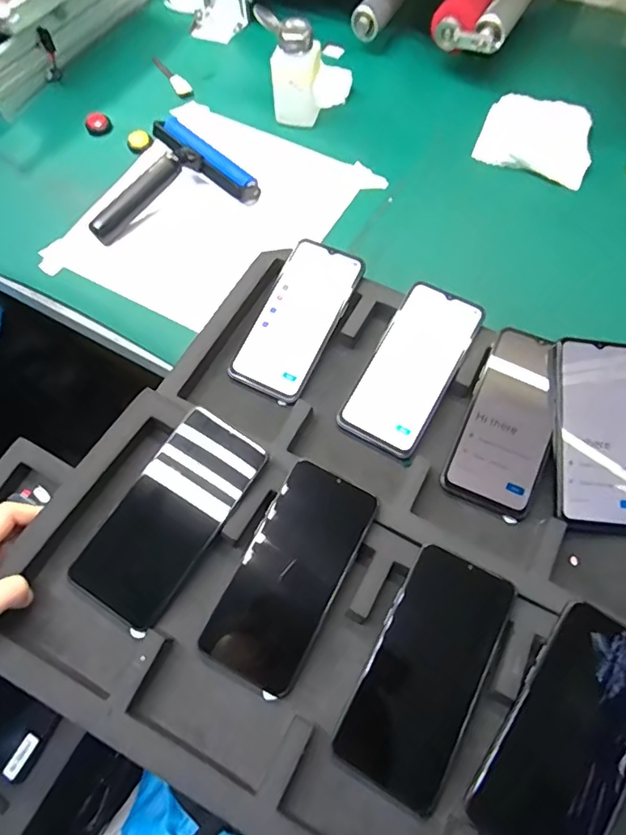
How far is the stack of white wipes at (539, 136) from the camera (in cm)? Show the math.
Edges: (481, 129), (591, 163)
Real size across the view ≈ 14.3 cm
Size in pixels = √((591 - 481)² + (163 - 129)²) = 115 px
Focal length ≈ 510 px
Depth = focal length · real size / size in pixels = 510 · 14.3 / 115 = 63.4 cm
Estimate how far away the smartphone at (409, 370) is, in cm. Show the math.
Edges: (449, 296), (370, 443)
Real size across the view ≈ 15.7 cm
Size in pixels = √((449 - 370)² + (443 - 296)²) = 167 px
Depth = focal length · real size / size in pixels = 510 · 15.7 / 167 = 47.9 cm
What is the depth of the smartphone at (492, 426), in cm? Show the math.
Edges: (541, 339), (480, 505)
Real size across the view ≈ 15.7 cm
Size in pixels = √((541 - 480)² + (505 - 339)²) = 177 px
Depth = focal length · real size / size in pixels = 510 · 15.7 / 177 = 45.2 cm
